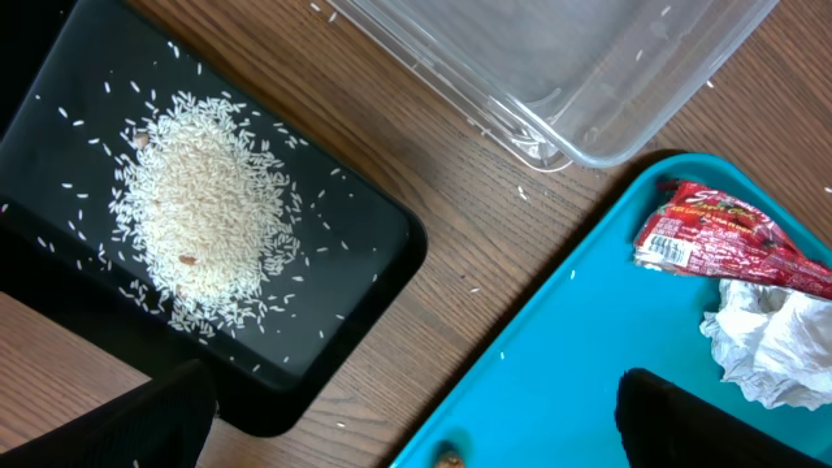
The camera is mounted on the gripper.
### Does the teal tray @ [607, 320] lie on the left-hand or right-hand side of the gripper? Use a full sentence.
To reach the teal tray @ [607, 320], the hand has to go right.

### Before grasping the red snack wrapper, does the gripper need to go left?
No.

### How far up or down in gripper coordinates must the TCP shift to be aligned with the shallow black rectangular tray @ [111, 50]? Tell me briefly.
Move the gripper 6.2cm up.

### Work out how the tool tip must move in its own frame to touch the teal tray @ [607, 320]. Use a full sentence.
The gripper should go 14.2cm to the right, 12.2cm down and 18.4cm forward.

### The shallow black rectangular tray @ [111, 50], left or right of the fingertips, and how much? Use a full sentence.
Compared with the fingertips, the shallow black rectangular tray @ [111, 50] sits off to the side by 18.8cm to the left.

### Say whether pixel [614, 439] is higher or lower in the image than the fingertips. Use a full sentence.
Pixel [614, 439] is lower in the image.

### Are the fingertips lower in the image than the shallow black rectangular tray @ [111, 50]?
Yes.

